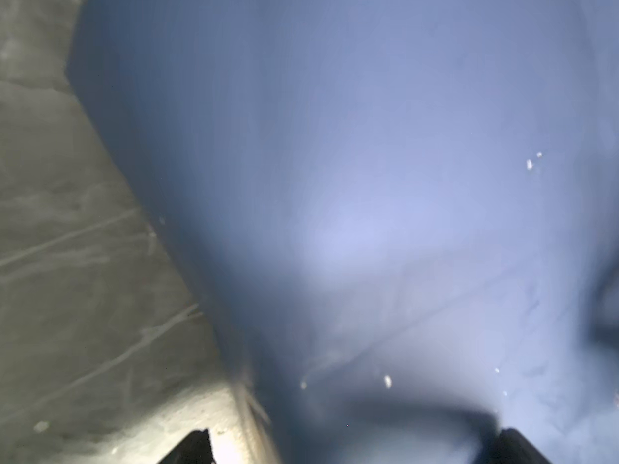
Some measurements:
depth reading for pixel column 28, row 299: 11 centimeters
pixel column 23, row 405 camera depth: 11 centimeters
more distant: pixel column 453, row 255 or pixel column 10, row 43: pixel column 10, row 43
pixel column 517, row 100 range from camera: 7 centimeters
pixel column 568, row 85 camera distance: 7 centimeters
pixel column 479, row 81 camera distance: 6 centimeters
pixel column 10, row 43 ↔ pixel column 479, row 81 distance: 13 centimeters
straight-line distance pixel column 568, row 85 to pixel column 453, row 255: 5 centimeters
